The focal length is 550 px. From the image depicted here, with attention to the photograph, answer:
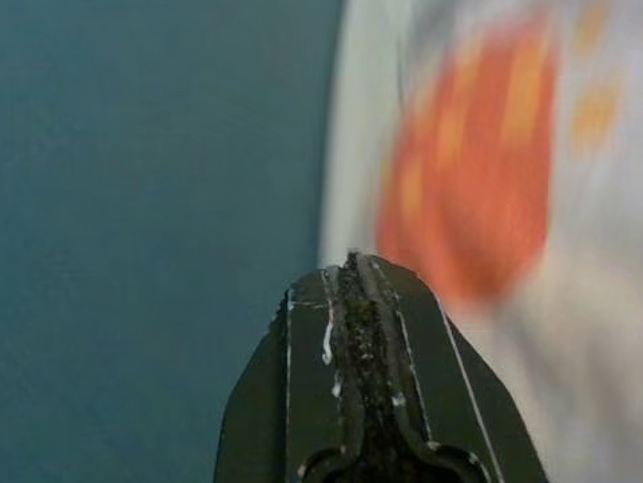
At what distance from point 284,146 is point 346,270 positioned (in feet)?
1.12

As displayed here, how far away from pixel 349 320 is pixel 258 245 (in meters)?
0.28

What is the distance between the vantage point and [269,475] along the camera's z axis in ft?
0.20

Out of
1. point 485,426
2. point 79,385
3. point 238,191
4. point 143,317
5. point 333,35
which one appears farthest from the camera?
point 333,35

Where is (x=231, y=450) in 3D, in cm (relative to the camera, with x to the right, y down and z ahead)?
(-1.0, 2.4, 6.3)

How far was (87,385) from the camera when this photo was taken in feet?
0.76

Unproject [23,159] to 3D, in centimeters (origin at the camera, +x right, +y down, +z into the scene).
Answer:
(-13.7, -3.7, 24.4)

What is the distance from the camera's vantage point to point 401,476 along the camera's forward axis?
0.201ft

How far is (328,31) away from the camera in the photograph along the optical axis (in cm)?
57.8

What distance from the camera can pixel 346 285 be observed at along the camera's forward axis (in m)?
0.09

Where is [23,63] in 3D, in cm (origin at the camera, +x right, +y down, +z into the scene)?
(-14.8, -8.8, 26.1)

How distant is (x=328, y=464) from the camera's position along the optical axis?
60 mm

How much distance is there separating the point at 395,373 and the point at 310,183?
0.37 m

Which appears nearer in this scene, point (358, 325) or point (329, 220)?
point (358, 325)

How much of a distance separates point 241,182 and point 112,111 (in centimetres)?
9.8

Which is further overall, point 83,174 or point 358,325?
point 83,174

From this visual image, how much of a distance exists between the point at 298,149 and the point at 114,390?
25.4cm

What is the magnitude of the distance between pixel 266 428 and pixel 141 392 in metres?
0.21

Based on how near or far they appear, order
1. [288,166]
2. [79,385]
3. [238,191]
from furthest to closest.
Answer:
[288,166] → [238,191] → [79,385]

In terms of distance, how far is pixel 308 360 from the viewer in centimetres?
7.0

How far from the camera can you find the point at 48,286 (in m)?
0.23

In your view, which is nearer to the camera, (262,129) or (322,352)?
(322,352)

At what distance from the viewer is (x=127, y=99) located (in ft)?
1.01
